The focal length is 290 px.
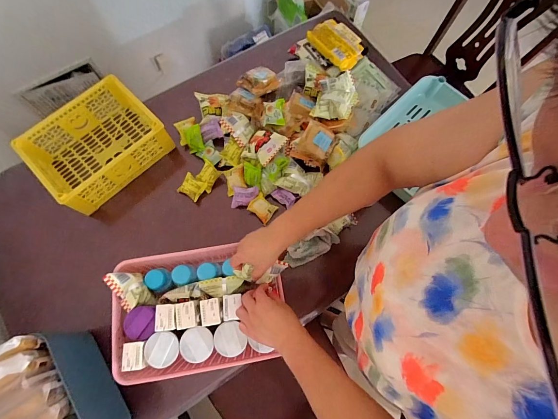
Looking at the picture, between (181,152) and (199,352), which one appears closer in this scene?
(199,352)

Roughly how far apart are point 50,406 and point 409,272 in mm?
592

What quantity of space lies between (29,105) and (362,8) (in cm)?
161.4

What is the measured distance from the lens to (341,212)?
0.47 metres

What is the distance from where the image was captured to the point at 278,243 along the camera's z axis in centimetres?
50.0

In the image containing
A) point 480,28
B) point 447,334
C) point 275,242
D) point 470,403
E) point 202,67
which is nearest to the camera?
point 470,403

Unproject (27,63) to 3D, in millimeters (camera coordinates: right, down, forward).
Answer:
(-962, -558, 1103)

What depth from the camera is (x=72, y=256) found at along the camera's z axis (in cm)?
70.3

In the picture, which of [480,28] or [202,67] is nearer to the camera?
[480,28]

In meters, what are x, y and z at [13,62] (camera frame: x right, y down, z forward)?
(-0.991, -0.546, 1.076)

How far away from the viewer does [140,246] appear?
2.398 ft

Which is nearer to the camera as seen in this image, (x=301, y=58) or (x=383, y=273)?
(x=383, y=273)

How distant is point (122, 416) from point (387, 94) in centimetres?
99.9

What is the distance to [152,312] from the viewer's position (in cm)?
58.1

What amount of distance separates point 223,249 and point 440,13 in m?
2.42

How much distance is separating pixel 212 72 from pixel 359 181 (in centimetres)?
65.4

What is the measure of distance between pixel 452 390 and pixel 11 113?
64.60 inches

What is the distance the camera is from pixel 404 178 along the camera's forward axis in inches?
16.60

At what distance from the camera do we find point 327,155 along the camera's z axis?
0.73 metres

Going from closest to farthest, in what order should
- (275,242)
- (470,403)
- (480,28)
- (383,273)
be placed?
(470,403)
(383,273)
(275,242)
(480,28)

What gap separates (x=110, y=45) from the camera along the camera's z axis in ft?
3.92

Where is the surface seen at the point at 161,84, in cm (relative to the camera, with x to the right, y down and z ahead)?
(-58.4, -62.2, 143.0)

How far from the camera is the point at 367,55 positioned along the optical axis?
2.749ft
